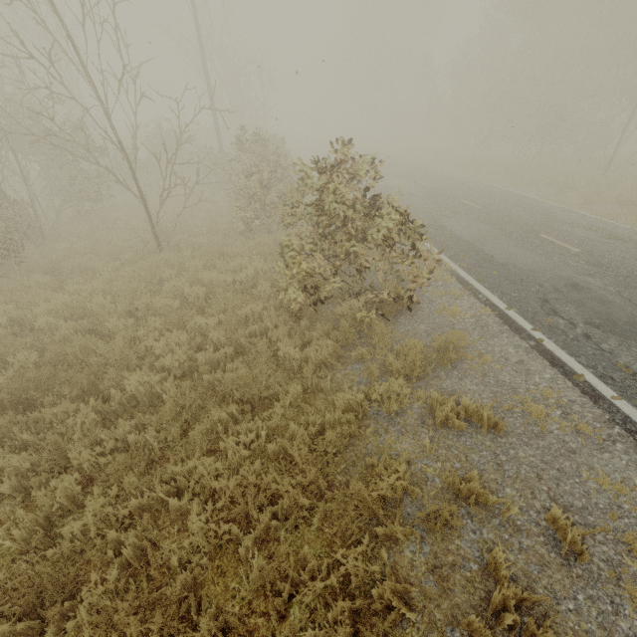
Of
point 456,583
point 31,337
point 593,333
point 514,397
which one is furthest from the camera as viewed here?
point 31,337

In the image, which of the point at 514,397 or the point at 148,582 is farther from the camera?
the point at 514,397

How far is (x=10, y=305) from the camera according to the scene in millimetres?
7410

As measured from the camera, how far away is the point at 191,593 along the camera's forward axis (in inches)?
115

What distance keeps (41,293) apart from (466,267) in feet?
34.8

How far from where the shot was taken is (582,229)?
10539 mm

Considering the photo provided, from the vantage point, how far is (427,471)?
156 inches

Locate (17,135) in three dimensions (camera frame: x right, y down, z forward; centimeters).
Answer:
(-1064, -646, 1126)

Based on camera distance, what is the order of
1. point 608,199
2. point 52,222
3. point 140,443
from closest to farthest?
point 140,443, point 52,222, point 608,199

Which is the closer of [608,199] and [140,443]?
[140,443]

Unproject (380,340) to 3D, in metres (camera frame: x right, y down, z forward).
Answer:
(1.14, 0.41, 5.84)

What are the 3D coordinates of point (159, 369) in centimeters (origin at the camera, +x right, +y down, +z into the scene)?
(-287, 93, 575)

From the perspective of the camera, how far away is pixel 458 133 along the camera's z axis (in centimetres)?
3048

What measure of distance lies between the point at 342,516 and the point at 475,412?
2.29m

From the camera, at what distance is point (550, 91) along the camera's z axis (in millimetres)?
20656

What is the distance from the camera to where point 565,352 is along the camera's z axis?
5488 mm

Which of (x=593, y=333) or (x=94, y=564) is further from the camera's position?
(x=593, y=333)

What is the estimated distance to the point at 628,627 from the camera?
107 inches

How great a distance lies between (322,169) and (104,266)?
7.70 meters

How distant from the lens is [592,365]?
204 inches

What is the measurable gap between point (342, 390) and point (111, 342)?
440cm
